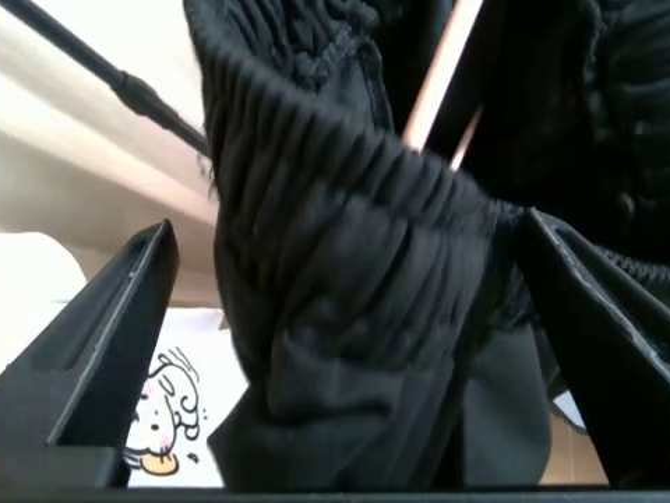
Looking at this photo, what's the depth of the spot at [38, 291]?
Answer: 50.6 centimeters
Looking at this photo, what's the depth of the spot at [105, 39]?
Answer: 71.5 centimeters
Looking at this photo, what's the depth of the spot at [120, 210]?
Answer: 76.6 centimeters
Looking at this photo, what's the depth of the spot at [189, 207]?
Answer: 97.5 centimeters
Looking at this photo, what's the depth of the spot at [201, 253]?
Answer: 107.9 centimeters
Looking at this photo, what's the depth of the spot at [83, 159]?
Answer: 65.0 centimeters
